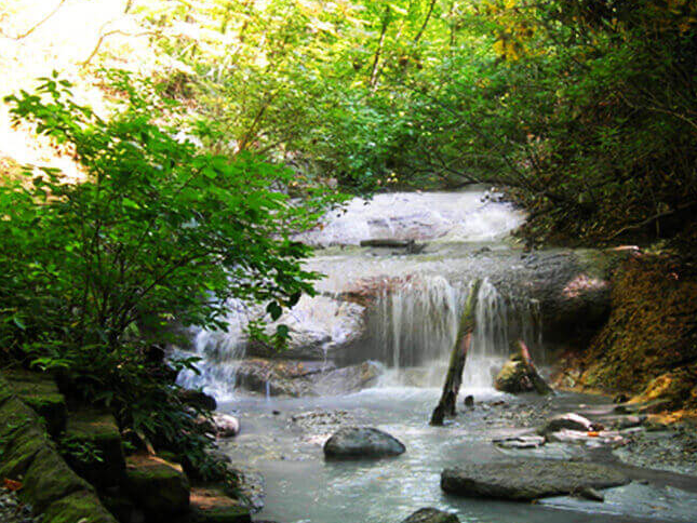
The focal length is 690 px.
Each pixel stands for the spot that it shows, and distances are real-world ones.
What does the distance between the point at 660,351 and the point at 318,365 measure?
17.4 feet

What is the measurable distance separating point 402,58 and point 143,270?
1533cm

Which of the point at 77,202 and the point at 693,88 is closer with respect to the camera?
the point at 77,202

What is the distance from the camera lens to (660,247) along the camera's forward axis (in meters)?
10.9

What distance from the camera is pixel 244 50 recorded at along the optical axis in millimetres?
14097

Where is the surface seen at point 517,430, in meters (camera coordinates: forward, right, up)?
(7.88, 1.96, -1.97)

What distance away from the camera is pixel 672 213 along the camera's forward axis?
10.6 m

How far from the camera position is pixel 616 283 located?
426 inches

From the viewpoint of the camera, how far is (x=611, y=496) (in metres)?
5.26

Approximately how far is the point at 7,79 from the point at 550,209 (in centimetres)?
1052

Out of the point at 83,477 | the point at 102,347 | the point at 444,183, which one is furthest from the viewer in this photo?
the point at 444,183

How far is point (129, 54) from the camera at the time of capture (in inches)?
626

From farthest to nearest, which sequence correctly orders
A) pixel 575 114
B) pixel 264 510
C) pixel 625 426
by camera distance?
1. pixel 575 114
2. pixel 625 426
3. pixel 264 510

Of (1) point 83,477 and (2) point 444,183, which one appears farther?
(2) point 444,183

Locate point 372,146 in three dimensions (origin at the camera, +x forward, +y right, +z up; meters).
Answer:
(12.84, 0.45, 2.15)

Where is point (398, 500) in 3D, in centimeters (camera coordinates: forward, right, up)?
(562, 41, -196)

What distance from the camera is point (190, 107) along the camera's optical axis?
18.7m

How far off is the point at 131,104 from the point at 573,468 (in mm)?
4581

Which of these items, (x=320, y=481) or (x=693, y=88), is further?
(x=693, y=88)

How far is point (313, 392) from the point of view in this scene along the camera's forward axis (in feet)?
35.8

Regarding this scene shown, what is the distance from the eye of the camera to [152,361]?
5.95 meters

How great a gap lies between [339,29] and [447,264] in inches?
394

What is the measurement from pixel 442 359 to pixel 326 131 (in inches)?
190
